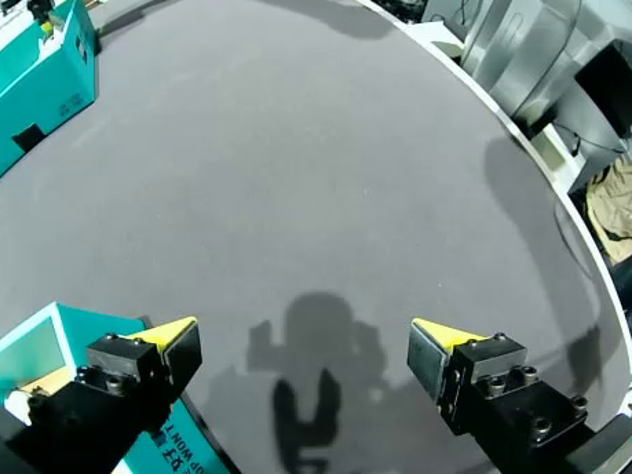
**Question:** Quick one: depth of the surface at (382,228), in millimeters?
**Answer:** around 328 mm

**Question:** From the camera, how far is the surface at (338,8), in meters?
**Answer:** around 0.493 m

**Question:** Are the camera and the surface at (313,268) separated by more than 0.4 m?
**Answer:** nope

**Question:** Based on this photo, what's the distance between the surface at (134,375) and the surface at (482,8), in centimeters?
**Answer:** around 96.0 cm

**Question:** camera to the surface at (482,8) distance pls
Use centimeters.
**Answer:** around 52.2 cm

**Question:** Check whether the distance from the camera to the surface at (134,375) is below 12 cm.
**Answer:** yep

